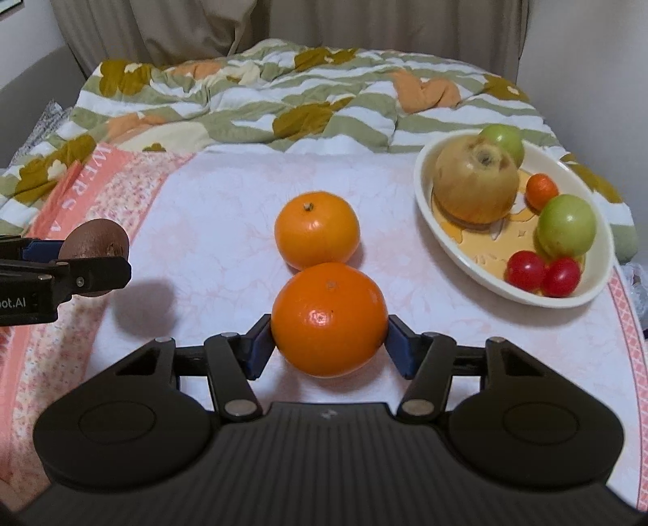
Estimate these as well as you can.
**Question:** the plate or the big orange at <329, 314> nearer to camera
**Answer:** the big orange

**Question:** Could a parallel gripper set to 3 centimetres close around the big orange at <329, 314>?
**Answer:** no

